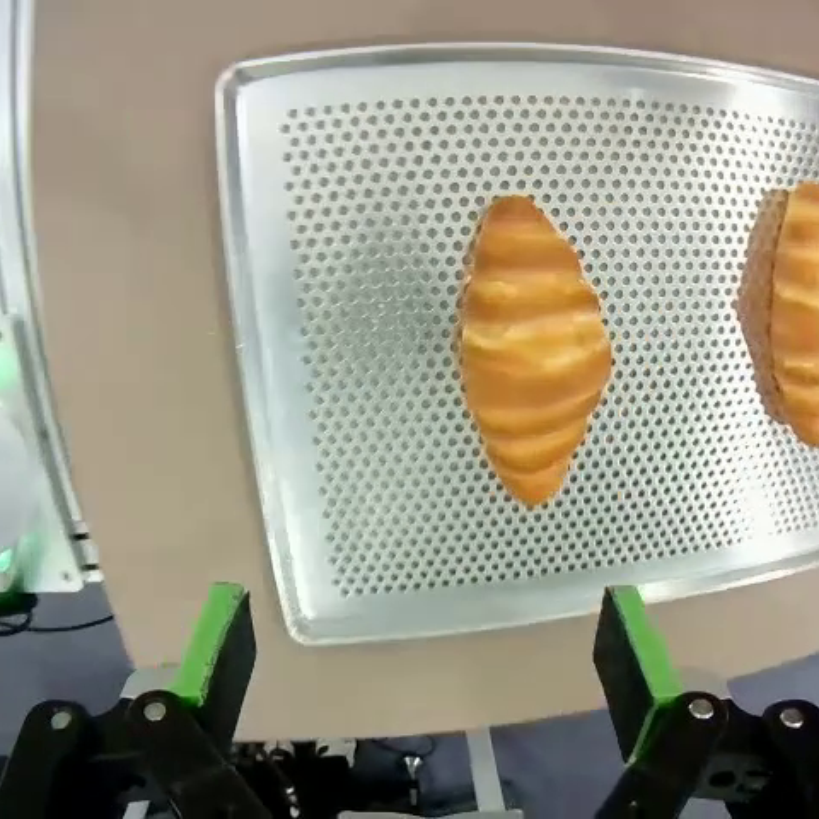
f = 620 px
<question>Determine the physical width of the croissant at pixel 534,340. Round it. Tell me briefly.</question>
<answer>7 cm</answer>
